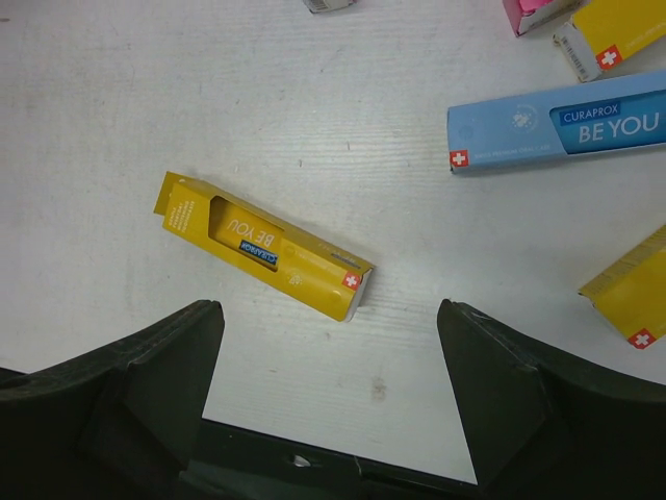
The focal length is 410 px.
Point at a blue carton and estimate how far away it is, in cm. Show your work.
Location: (618, 114)
Edges: (554, 90), (563, 157)
Apparent size = sqrt((563 - 554)**2 + (157 - 90)**2) = 68 px
True size ~ 3.7 cm
Depth = focal length * true size / apparent size = 410 * 3.7 / 68 = 22.3 cm
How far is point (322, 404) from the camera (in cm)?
32.2
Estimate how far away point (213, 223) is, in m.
0.303
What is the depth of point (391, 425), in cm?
30.6
